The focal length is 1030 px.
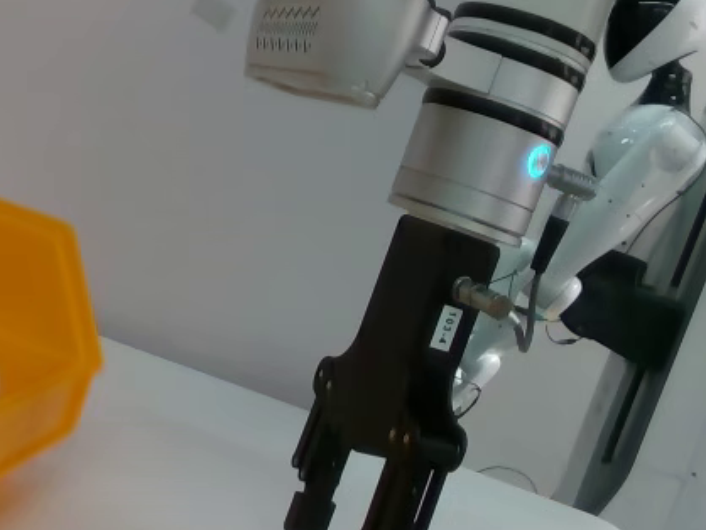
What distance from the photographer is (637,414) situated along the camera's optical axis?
1.977 meters

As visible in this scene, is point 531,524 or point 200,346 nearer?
point 531,524

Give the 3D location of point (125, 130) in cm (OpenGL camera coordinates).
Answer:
(-17.4, 10.4, -78.5)

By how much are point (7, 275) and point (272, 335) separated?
1.106 ft

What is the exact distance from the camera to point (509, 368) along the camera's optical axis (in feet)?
7.456

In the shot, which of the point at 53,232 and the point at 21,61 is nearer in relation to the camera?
the point at 53,232

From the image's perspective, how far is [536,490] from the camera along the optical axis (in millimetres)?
2268

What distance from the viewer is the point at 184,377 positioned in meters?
0.736

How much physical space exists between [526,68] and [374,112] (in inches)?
14.81

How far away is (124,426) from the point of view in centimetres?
59.8

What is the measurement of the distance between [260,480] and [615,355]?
1.573 meters

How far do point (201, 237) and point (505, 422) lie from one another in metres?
1.602

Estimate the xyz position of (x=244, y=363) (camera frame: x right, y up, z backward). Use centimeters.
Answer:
(-8.6, -7.8, -80.5)

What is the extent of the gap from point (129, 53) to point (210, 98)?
0.230 feet

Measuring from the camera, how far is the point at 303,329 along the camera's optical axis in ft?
2.629

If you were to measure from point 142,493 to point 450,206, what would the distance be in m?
0.225

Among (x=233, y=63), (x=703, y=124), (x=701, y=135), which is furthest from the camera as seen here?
(x=703, y=124)

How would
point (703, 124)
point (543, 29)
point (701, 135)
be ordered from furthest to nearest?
point (703, 124) > point (701, 135) > point (543, 29)

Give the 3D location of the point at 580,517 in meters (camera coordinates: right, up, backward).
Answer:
(0.157, -0.176, -0.729)

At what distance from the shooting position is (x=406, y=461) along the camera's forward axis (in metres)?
0.430

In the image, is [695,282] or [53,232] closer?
[53,232]

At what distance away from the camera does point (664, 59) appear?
198.6 cm

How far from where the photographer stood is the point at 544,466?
7.418ft
